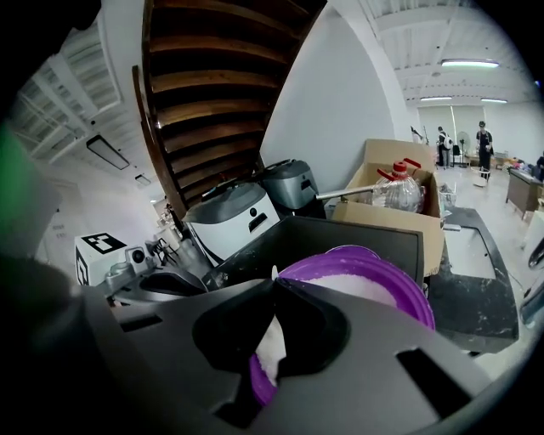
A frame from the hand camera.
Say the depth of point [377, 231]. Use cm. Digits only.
35.6
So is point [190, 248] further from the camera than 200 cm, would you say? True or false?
true
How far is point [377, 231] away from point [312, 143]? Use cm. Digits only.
124.6
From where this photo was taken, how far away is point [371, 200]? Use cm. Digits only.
63.9
